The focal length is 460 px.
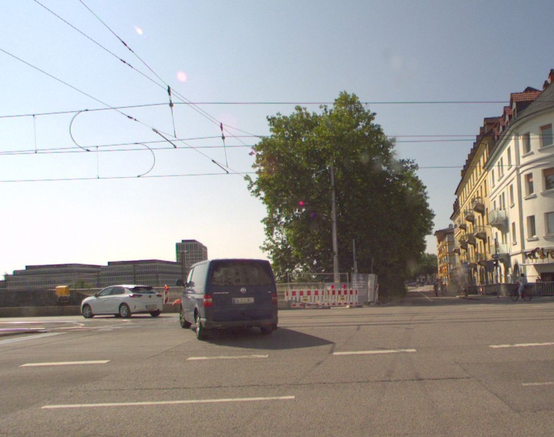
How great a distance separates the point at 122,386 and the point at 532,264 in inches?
1405

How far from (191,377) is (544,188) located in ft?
114

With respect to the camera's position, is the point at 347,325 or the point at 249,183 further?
the point at 249,183

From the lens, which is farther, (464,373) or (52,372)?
(52,372)

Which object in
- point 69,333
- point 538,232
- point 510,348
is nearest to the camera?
point 510,348

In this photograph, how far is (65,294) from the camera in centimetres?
3676

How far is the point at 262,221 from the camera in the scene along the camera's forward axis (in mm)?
42039

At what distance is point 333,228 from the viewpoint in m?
34.6

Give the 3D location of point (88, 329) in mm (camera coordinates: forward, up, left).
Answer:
(15076, -3376, 5511)

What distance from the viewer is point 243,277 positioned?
11.0 m

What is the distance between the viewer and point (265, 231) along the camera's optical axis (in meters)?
41.6

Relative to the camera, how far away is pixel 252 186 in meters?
36.9

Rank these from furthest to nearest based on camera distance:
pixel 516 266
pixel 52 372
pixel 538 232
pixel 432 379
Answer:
1. pixel 516 266
2. pixel 538 232
3. pixel 52 372
4. pixel 432 379

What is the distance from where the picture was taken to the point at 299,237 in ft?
118

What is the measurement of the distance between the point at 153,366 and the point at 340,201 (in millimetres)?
29066

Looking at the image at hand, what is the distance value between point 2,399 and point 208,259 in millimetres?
5497

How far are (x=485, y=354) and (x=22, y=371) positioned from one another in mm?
8057

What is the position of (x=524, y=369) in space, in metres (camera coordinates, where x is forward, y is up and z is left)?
(6.39, -2.27, -3.80)

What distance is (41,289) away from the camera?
37.5m

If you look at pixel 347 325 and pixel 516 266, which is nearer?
pixel 347 325

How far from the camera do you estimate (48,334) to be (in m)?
14.0

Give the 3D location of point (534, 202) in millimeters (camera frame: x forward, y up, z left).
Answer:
(34410, 1374, -20588)

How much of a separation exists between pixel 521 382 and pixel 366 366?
2501 millimetres
